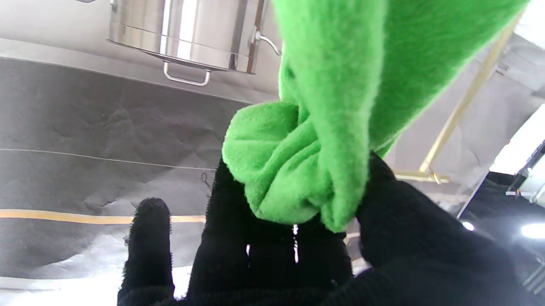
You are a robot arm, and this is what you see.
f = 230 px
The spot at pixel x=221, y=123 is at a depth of 21 in.
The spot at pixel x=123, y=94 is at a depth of 18 in.
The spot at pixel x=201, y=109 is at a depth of 20 in.
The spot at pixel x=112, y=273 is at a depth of 23 in.
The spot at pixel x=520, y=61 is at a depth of 33 in.
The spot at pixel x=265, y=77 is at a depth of 20 in.
